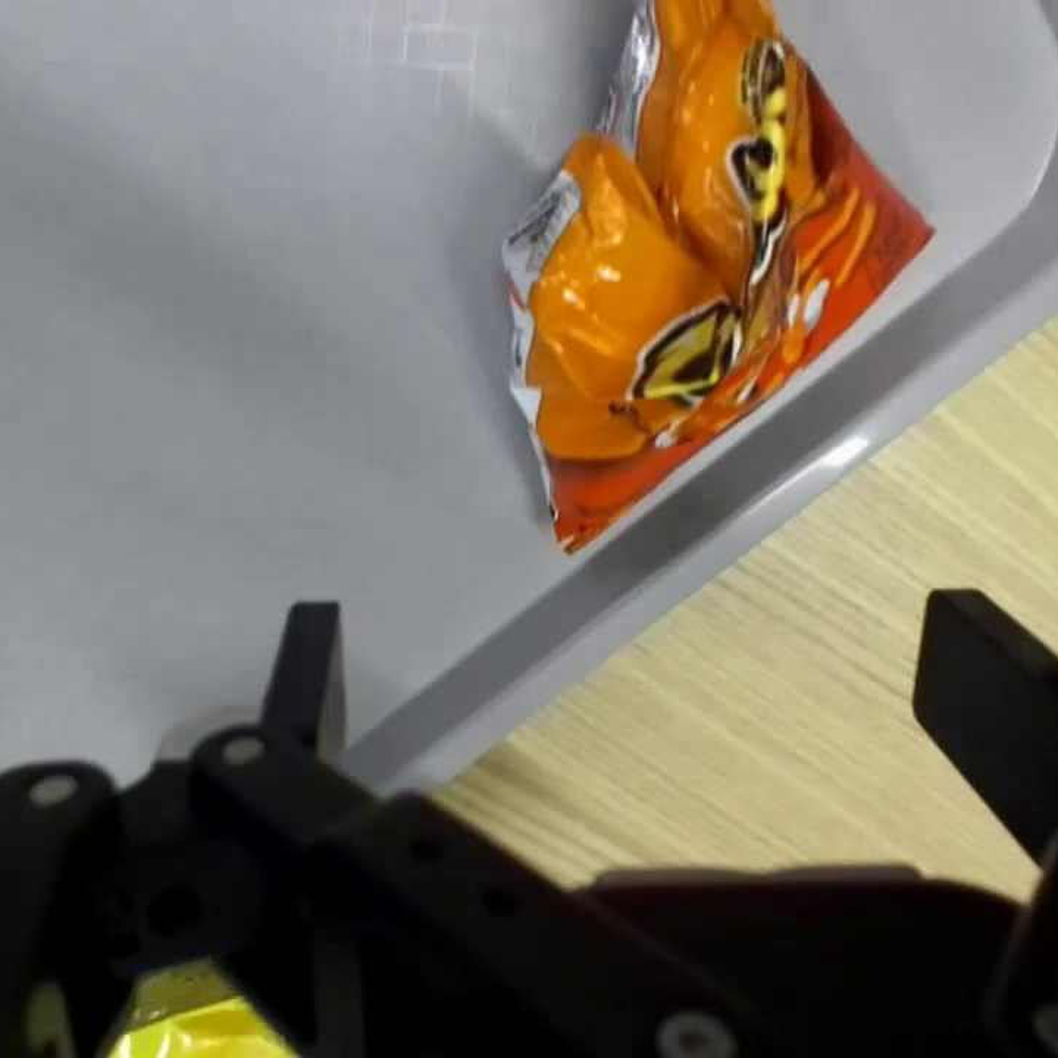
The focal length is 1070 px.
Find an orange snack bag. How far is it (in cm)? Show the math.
Location: (717, 232)
Edge pixels: (513, 352), (828, 101)
Size in pixels = √((828 − 513)² + (352 − 101)²) = 403 px
Actual size ≈ 8.2 cm
Distance = focal length × actual size / size in pixels = 1070 × 8.2 / 403 = 21.8 cm
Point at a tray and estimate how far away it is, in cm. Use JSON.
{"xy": [58, 247], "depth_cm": 25.6}
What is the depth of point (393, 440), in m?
0.282
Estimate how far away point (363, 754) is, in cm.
30.9
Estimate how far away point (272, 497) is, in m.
0.284
